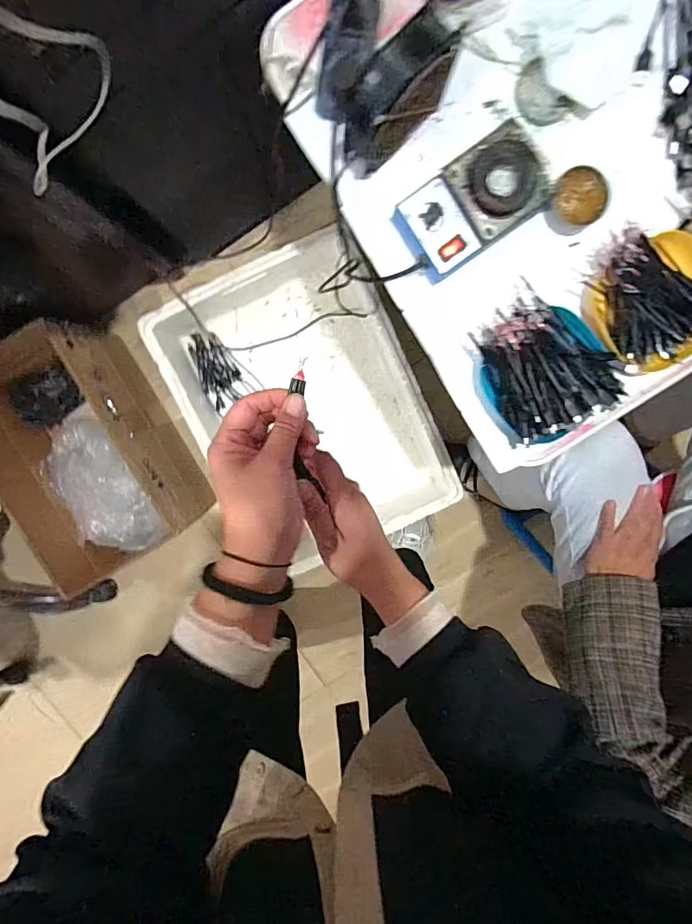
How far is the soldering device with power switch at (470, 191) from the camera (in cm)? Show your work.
Edges: (407, 249), (538, 154)
Actual span ≈ 17.6 cm
Span in the image = √((538 − 407)² + (249 − 154)²) = 162 px
Focal length ≈ 470 px
Depth = focal length × actual span ÷ span in the image = 470 × 17.6 ÷ 162 = 51.1 cm
